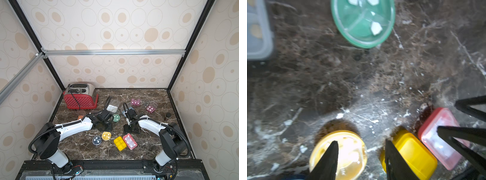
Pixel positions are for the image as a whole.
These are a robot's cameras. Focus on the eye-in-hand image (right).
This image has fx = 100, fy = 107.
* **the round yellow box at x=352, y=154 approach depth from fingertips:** 2.7 cm.
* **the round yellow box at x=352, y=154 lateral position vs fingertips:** 1.2 cm to the left.
